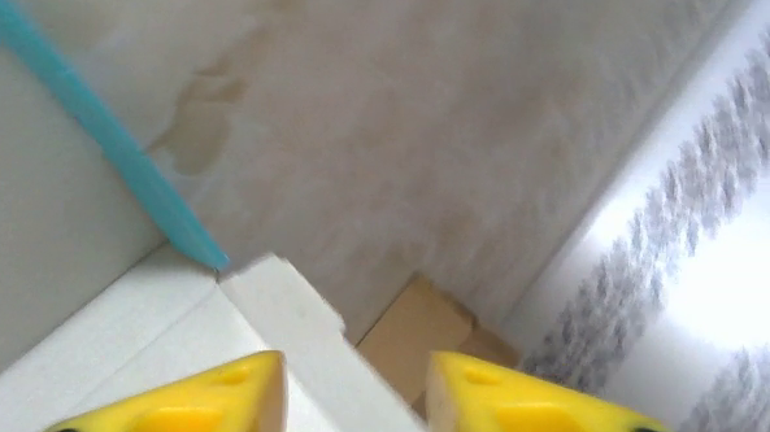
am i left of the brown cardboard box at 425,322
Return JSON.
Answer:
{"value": true}
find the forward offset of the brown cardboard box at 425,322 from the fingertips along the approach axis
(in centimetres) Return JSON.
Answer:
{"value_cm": 18.6}
